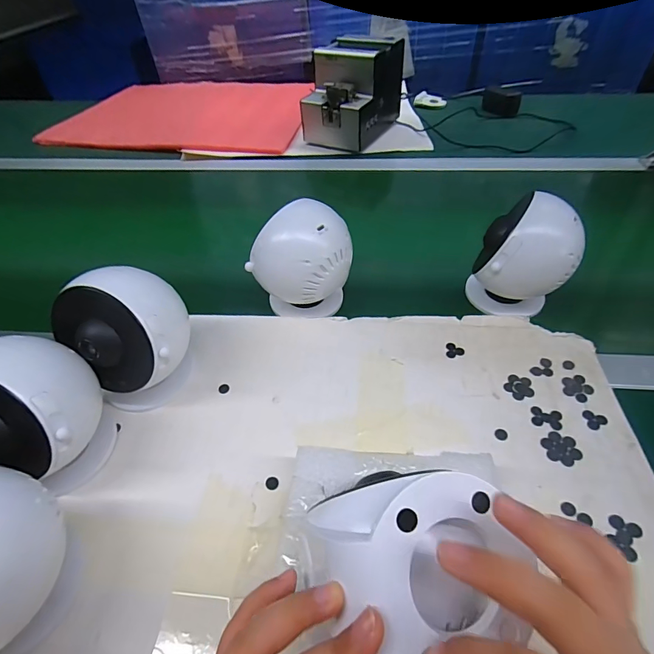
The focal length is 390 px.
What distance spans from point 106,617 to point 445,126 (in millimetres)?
853

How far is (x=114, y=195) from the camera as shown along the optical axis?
144.0cm

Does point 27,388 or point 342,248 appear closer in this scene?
point 27,388

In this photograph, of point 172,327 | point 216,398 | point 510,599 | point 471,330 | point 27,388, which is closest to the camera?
point 510,599

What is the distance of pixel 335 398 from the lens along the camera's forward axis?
371 millimetres

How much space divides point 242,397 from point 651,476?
0.35 meters

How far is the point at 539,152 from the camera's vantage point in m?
0.73

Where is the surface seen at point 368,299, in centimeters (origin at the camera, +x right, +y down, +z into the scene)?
(13.7, -9.0, 131.6)

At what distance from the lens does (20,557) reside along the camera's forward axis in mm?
225

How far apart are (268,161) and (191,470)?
24.41 inches

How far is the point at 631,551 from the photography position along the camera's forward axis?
0.28 meters

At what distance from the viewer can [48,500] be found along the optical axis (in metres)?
0.24

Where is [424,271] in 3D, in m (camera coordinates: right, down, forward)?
(0.321, -0.181, 1.297)

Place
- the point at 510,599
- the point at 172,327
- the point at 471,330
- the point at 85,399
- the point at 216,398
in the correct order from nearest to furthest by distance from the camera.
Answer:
the point at 510,599
the point at 85,399
the point at 172,327
the point at 216,398
the point at 471,330

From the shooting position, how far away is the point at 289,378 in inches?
15.27

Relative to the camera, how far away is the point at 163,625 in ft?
0.86

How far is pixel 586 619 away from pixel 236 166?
80.0cm

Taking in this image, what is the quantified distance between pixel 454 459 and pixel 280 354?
0.20 m

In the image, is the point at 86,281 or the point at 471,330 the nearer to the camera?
the point at 86,281

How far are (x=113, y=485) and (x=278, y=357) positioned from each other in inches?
7.07

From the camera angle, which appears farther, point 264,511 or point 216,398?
point 216,398

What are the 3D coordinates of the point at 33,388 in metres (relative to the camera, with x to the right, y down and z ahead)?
(-0.196, 0.041, 0.264)

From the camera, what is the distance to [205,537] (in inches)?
11.58
